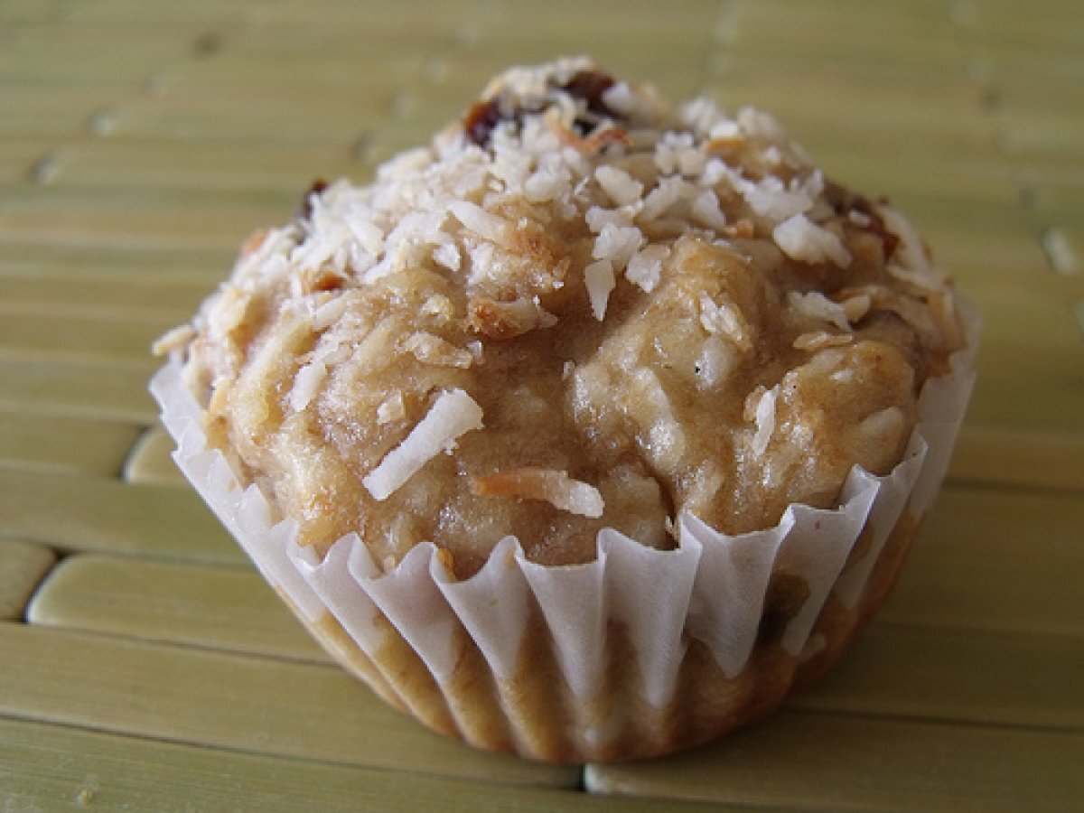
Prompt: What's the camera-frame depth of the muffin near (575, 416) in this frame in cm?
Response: Around 14.4 cm.

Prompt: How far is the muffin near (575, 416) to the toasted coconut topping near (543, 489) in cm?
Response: About 0.8 cm apart.

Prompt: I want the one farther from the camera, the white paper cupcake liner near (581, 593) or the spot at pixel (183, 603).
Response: The spot at pixel (183, 603) is further.

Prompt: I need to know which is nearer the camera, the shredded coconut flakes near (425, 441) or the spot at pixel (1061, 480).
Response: the shredded coconut flakes near (425, 441)

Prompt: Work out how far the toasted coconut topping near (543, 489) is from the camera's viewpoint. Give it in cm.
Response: The camera is 13.8 cm from the toasted coconut topping near (543, 489).

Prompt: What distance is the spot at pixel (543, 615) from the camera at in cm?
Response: 14.4 cm, roughly.

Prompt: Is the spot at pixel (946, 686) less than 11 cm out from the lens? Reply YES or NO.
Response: NO

